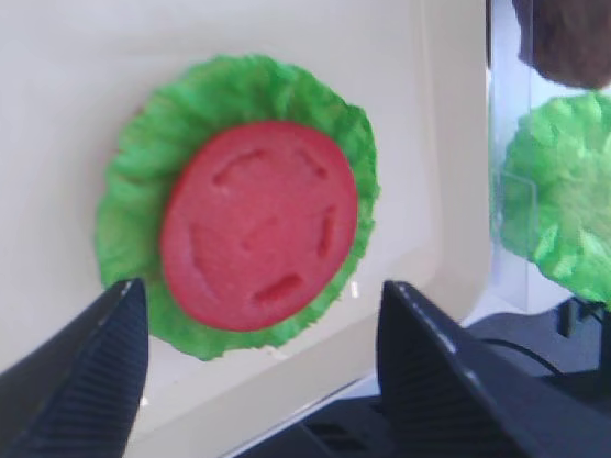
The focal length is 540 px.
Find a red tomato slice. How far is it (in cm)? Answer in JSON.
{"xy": [260, 219], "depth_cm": 19.1}
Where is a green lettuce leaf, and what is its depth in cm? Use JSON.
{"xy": [223, 92], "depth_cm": 18.3}
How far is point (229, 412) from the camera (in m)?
0.26
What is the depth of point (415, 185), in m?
0.27
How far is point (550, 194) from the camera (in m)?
0.28
